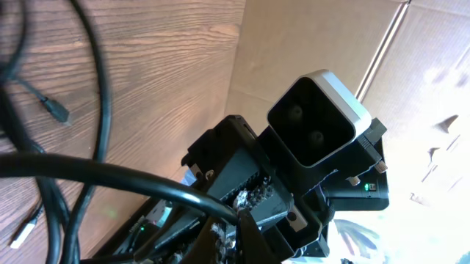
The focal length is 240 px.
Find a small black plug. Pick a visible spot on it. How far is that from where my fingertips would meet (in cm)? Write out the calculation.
Where the fingertips would meet: at (233, 217), depth ~ 9.5 cm
Small black plug: at (59, 112), depth ~ 26.7 cm
Ahead = object depth - fingertip depth = 26.7 - 9.5 = 17.2 cm
Right of the fingertips ~ -19.8 cm
Down from the fingertips ~ -5.6 cm
Total distance = sqrt(ahead**2 + right**2 + down**2) = sqrt(17.2**2 + (-19.8)**2 + (-5.6)**2) = 26.8 cm
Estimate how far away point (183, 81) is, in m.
0.53
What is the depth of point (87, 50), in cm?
27.3
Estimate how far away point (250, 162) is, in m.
0.15
